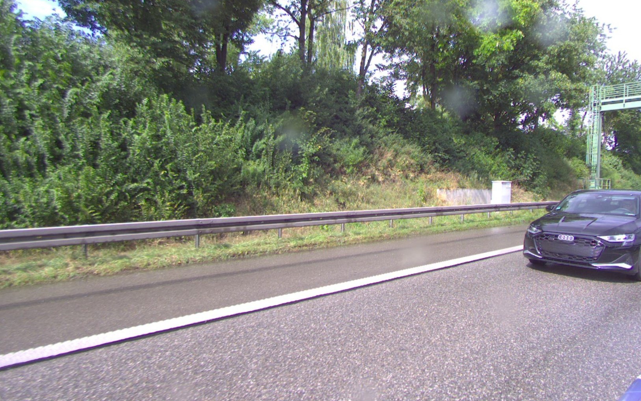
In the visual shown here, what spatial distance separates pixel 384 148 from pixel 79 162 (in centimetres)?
1373

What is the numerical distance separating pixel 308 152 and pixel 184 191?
15.8ft

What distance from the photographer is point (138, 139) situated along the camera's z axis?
9.63m

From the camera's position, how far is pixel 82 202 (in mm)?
8962

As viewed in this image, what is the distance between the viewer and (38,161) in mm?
9110

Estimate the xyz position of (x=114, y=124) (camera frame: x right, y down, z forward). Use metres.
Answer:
(-5.15, -1.84, 9.97)

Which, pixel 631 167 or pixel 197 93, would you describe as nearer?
pixel 197 93

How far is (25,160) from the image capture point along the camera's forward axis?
28.5 ft

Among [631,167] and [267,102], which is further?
[631,167]

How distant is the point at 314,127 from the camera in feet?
56.5

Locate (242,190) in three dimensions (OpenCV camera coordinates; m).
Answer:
(-2.54, -0.32, 12.88)

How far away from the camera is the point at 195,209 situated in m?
11.0

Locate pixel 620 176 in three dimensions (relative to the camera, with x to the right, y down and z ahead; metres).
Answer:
(28.78, -2.21, 36.43)

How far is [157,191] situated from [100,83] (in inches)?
119

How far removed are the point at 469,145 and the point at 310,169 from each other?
13259 millimetres

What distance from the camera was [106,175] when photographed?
9.53 m

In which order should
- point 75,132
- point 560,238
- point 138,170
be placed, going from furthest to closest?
point 138,170 → point 75,132 → point 560,238

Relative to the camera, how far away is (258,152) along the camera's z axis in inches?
536

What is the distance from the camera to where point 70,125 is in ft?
31.9

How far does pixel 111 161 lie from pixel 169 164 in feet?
4.60

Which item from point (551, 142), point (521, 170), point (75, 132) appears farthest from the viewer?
point (551, 142)

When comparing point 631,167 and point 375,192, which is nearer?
point 375,192

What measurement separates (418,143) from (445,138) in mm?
2035
